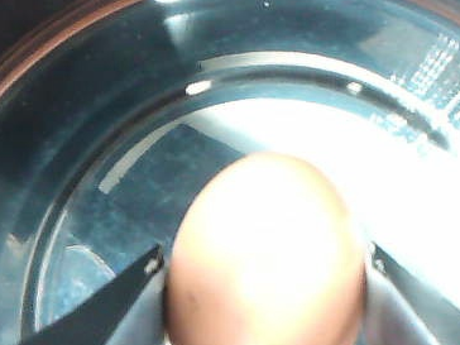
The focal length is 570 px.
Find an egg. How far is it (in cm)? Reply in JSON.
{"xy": [264, 284], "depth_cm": 10.2}
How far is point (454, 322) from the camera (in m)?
0.095
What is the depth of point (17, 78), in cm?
15.5
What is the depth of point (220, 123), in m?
0.185
